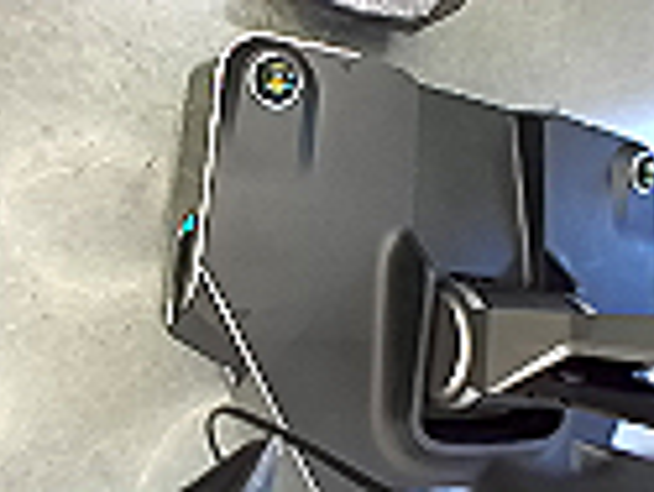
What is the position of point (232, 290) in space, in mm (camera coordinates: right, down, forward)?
(-89, 42, 452)

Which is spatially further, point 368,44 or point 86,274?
point 368,44

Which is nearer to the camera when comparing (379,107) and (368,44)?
(379,107)

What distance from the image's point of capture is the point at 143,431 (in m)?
0.742

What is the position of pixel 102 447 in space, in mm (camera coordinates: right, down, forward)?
(-337, 303, 726)

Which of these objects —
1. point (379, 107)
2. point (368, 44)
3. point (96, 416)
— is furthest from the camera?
point (368, 44)

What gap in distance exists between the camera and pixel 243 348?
45.0 centimetres

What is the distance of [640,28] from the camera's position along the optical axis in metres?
1.089

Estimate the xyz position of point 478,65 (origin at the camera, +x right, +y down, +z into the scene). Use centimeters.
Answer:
(30.1, -35.9, 93.1)

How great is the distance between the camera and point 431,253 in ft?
1.859

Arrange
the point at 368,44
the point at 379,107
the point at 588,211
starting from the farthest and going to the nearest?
the point at 368,44 > the point at 588,211 > the point at 379,107

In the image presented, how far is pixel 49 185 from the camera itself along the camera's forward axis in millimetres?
698

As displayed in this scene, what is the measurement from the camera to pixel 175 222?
554 millimetres

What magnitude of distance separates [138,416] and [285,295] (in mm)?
424

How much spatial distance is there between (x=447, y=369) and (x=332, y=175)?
226 mm

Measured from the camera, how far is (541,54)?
988 mm

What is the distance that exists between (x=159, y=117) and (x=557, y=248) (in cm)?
60.1

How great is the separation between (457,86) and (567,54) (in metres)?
0.308

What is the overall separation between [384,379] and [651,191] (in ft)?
1.670

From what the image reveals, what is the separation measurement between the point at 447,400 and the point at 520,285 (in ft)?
0.786

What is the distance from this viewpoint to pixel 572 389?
35.8 cm

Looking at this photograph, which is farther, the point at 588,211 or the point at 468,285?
the point at 588,211

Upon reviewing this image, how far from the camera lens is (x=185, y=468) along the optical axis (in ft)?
2.498
